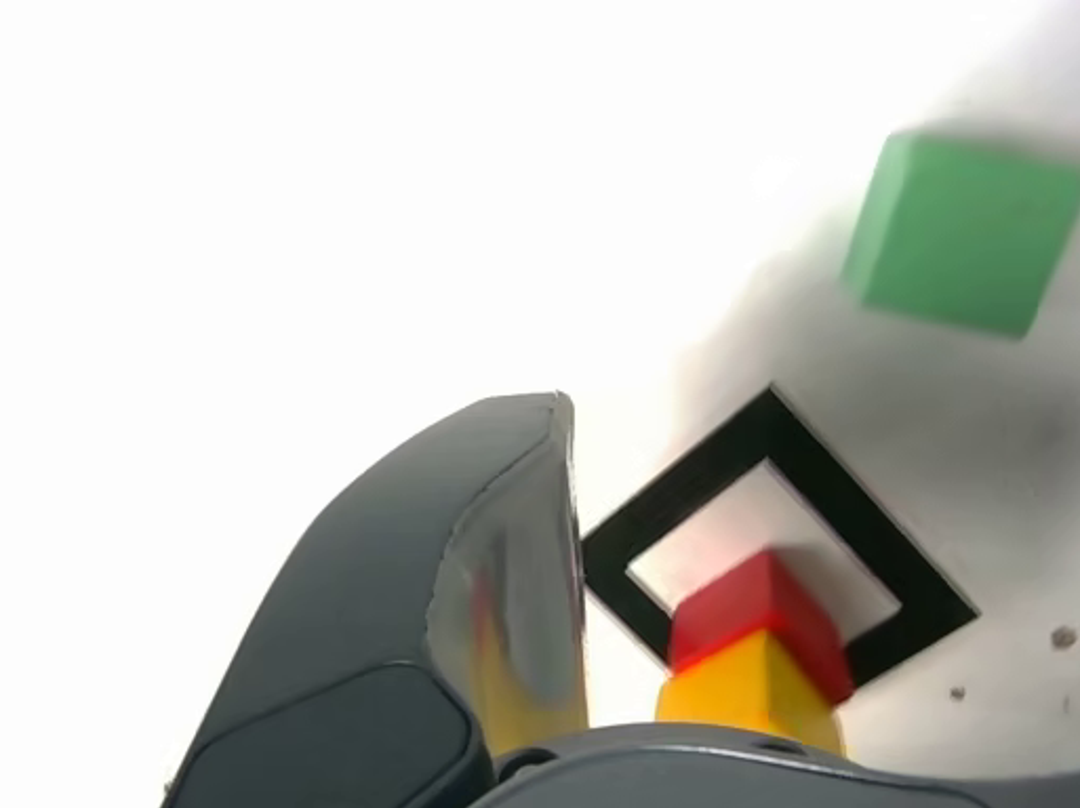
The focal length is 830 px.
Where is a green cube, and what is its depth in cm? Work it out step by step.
Location: (961, 234)
Opposite edges: (862, 212), (1059, 254)
Size in the image = sqrt((1059 - 862)^2 + (254 - 212)^2) = 201 px
Real size: about 4.8 cm
Depth = focal length * real size / size in the image = 830 * 4.8 / 201 = 19.8 cm
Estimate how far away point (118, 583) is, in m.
0.336
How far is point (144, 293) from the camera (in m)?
0.280
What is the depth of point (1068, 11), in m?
0.199
